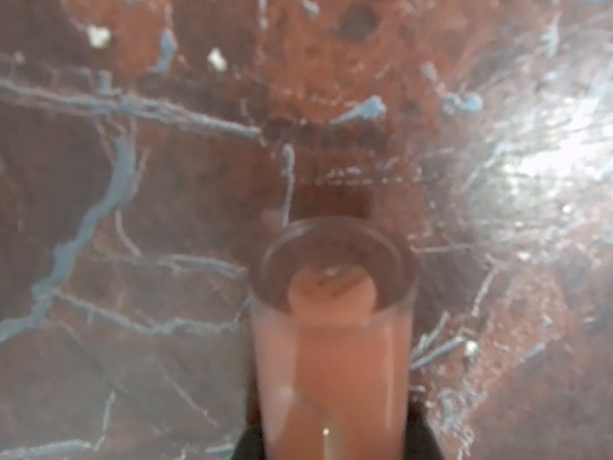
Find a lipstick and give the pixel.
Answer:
[333, 391]

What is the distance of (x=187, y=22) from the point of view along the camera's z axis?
0.199 ft

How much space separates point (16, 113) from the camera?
0.069 m

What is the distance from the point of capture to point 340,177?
2.77 inches

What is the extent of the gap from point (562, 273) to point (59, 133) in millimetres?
80

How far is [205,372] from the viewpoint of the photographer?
93 millimetres

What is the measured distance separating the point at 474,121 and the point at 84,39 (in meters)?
0.053

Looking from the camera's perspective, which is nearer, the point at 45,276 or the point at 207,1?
the point at 207,1

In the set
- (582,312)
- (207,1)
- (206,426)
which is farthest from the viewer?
(206,426)

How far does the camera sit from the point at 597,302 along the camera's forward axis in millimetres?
78

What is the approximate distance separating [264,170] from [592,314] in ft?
0.196

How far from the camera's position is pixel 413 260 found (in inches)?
2.99

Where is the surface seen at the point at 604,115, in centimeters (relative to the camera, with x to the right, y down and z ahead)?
(4.1, -1.5, 6.2)

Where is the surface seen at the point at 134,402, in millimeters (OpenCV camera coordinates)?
(-33, 31, 98)

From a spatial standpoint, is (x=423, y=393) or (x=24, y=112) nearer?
(x=24, y=112)

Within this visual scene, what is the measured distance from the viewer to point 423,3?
0.057 metres

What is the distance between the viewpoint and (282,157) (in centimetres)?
6.9
